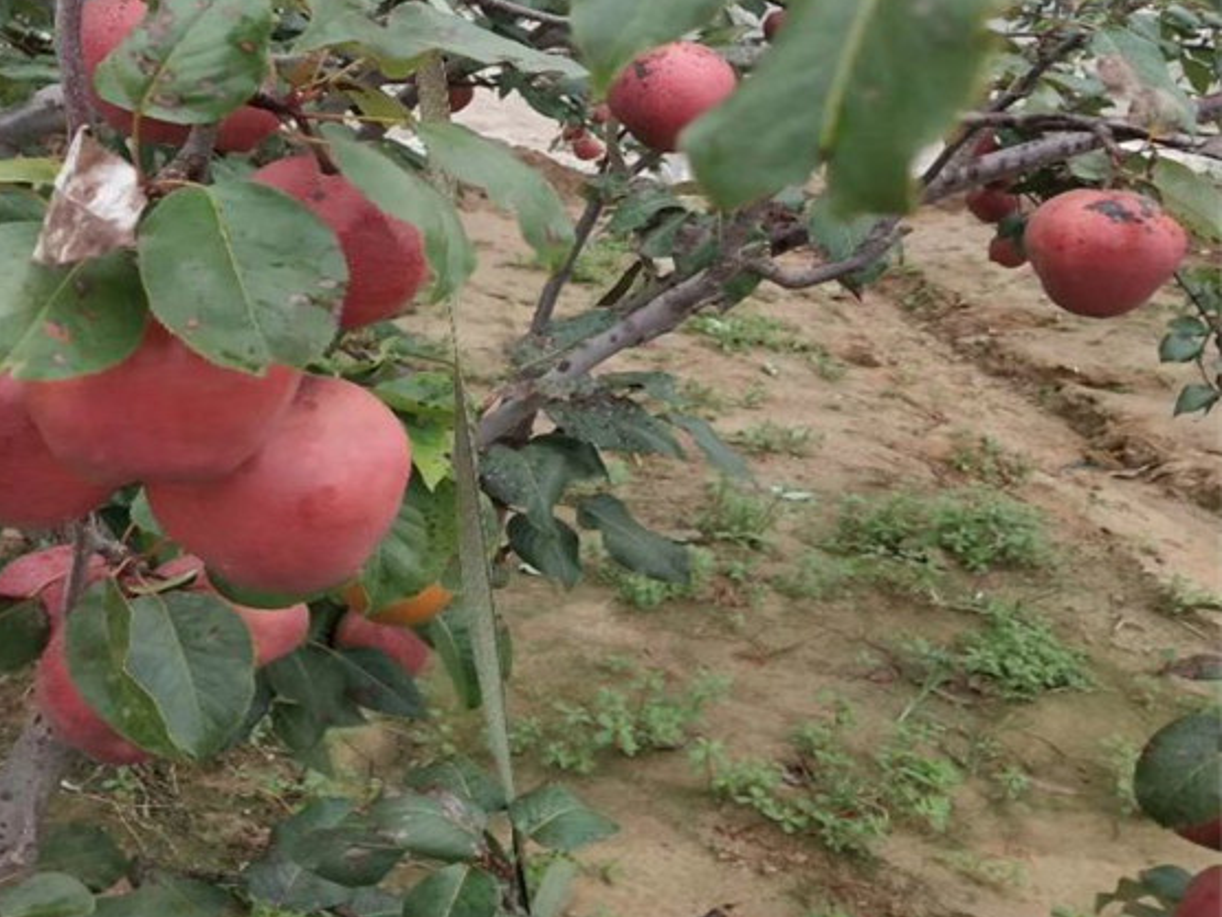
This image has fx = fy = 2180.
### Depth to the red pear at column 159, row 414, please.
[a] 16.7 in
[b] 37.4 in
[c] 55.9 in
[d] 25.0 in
d

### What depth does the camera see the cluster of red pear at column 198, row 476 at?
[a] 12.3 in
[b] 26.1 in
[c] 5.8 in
b

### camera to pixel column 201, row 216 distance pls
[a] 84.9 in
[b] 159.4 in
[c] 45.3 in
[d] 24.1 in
d

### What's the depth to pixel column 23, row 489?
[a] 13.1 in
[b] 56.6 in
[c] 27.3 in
c

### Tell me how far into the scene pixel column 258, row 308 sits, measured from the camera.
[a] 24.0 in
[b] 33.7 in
a

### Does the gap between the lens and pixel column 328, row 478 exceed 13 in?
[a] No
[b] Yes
b

